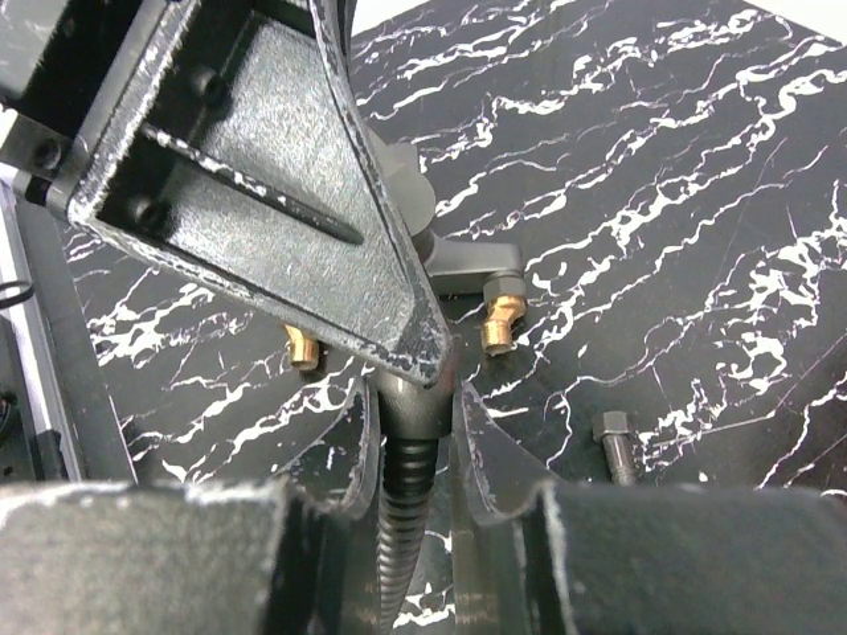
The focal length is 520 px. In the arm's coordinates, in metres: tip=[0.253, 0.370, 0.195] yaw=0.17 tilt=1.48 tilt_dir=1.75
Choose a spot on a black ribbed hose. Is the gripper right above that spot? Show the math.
Black ribbed hose: at (410, 459)
Spot straight below the gripper: (422, 390)
Offset right in the image: about -0.001 m
Offset up in the image: about -0.024 m
Image right, in the arm's axes = (cos(yaw), sin(yaw)) = (cos(0.17), sin(0.17)) = (0.986, 0.169)
Image up, in the arm's axes = (-sin(yaw), cos(yaw)) = (-0.169, 0.986)
Move = offset right * image right + offset up * image up = -0.001 * (0.986, 0.169) + (-0.024) * (-0.169, 0.986) = (0.003, -0.024) m
New position = tip + move = (0.253, 0.370) + (0.003, -0.024) = (0.256, 0.346) m
Distance to move = sqrt(0.003^2 + (-0.024)^2) = 0.024 m
Lined up (within 0.02 m)? 0.024 >= 0.02, so no
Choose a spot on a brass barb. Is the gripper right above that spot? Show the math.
Brass barb: at (507, 310)
Spot straight below the gripper: (422, 390)
Offset right in the image: about 0.035 m
Offset up in the image: about 0.133 m
Image right, in the arm's axes = (cos(yaw), sin(yaw)) = (cos(0.17), sin(0.17)) = (0.986, 0.169)
Image up, in the arm's axes = (-sin(yaw), cos(yaw)) = (-0.169, 0.986)
Move = offset right * image right + offset up * image up = 0.035 * (0.986, 0.169) + 0.133 * (-0.169, 0.986) = (0.012, 0.137) m
New position = tip + move = (0.253, 0.370) + (0.012, 0.137) = (0.265, 0.507) m
Distance to move = sqrt(0.012^2 + 0.137^2) = 0.138 m
Lined up (within 0.02 m)? 0.138 >= 0.02, so no
